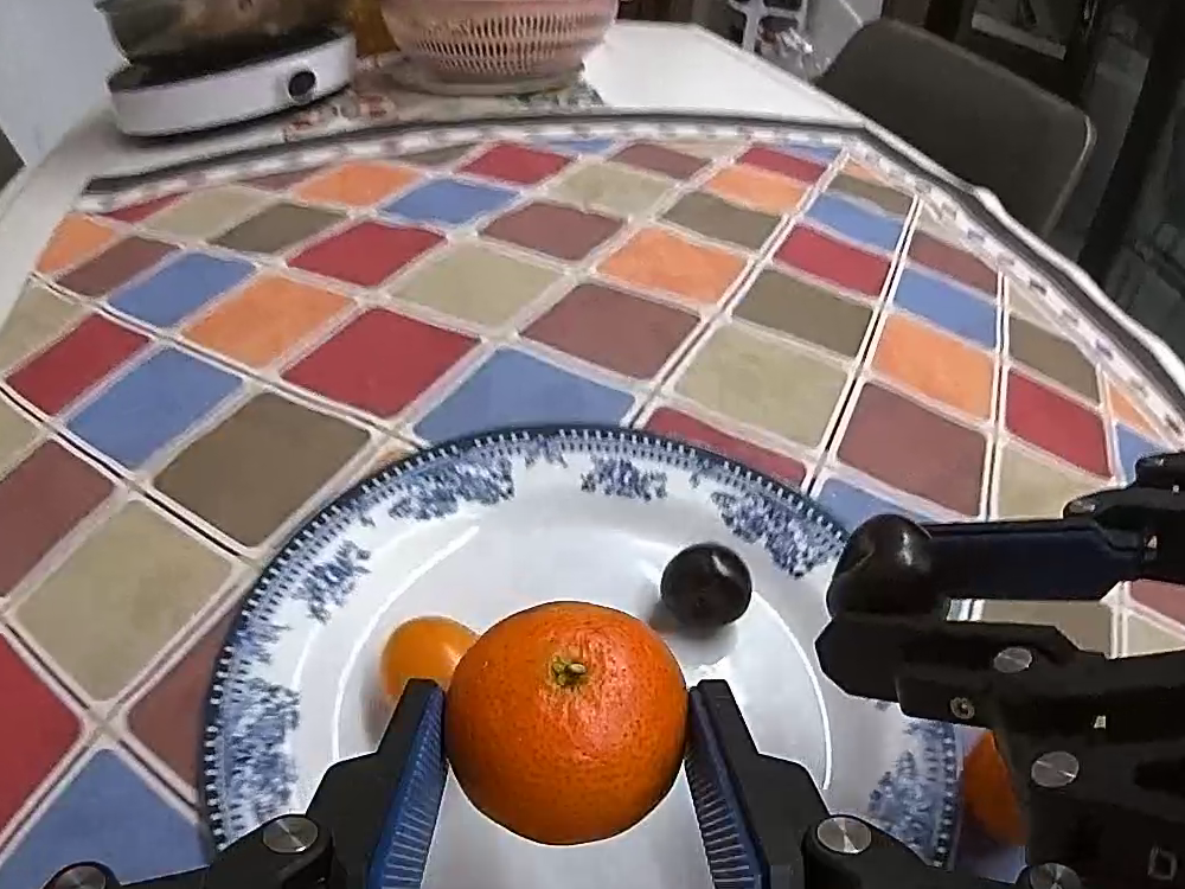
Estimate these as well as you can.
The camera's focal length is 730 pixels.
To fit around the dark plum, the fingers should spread 2.8 cm.
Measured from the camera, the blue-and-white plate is 25.8 cm away.
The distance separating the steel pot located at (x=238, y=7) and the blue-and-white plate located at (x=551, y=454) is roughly 50.8 cm.
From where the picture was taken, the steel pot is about 44.5 cm away.
